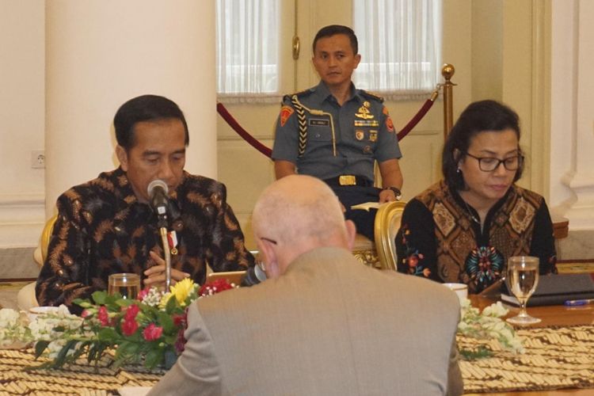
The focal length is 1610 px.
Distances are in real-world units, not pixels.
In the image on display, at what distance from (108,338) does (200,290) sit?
0.70ft

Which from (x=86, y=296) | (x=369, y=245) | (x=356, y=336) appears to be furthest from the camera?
(x=369, y=245)

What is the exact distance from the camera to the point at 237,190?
37.5 feet

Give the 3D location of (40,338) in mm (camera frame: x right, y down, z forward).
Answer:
(-537, 295, 3372)

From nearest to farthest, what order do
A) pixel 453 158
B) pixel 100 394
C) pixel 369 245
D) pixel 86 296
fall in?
1. pixel 100 394
2. pixel 86 296
3. pixel 453 158
4. pixel 369 245

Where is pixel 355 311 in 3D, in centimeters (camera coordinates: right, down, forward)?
(9, 17, 239)

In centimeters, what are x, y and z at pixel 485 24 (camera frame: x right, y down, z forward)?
(134, -123, 1141)

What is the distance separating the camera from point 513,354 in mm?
3521

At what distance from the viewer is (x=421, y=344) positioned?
8.03 ft

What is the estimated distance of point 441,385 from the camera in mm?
2491

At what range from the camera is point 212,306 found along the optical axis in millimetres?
2385

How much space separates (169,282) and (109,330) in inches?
25.7

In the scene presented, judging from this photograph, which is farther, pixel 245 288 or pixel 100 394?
pixel 100 394

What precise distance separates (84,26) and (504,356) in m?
2.83

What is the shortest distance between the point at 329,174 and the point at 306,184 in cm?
600

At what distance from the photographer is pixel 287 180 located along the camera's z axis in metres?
2.66

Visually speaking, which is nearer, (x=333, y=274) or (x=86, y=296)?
(x=333, y=274)

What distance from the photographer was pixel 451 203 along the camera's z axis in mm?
5285

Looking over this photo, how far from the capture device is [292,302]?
2.38 m

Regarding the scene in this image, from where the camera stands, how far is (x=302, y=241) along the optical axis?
257 centimetres

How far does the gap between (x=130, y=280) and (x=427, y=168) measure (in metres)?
8.28

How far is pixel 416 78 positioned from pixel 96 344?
27.8ft

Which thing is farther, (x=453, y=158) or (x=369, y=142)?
(x=369, y=142)
